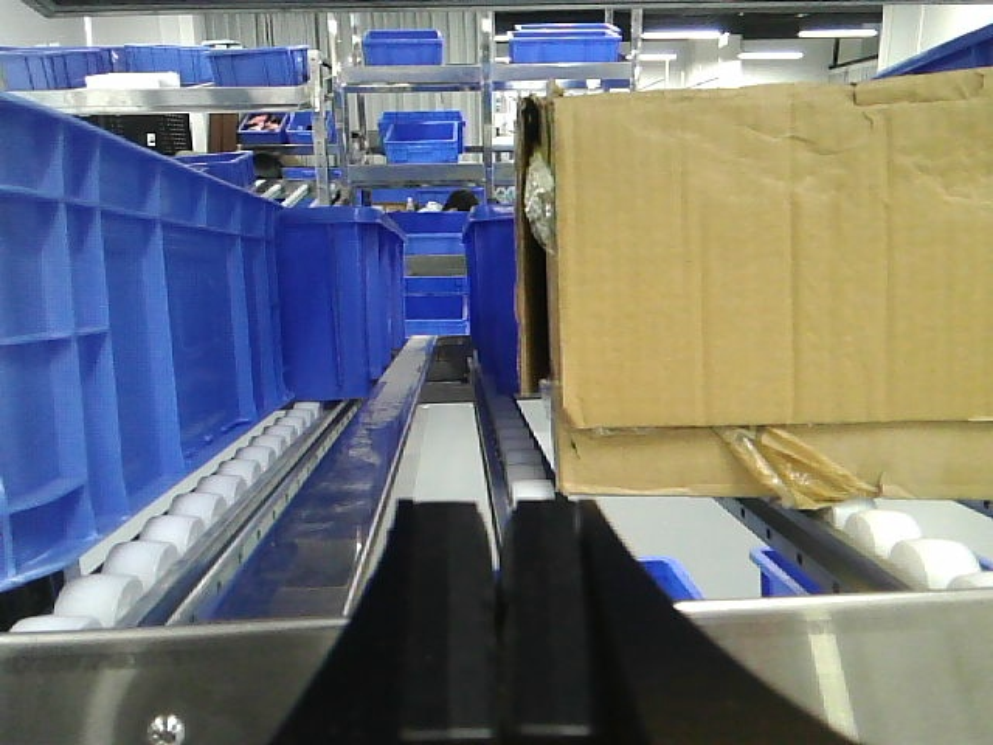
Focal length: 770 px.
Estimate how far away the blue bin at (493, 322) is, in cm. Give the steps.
Real span ≈ 16.8 cm
Edges: (488, 205), (497, 388)
Span in the image = √((497 - 488)² + (388 - 205)²) = 183 px
Depth = focal length × real span / span in the image = 770 × 16.8 / 183 = 70.7 cm
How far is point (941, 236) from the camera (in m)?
0.346
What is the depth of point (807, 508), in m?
0.361
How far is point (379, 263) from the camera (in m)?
0.745
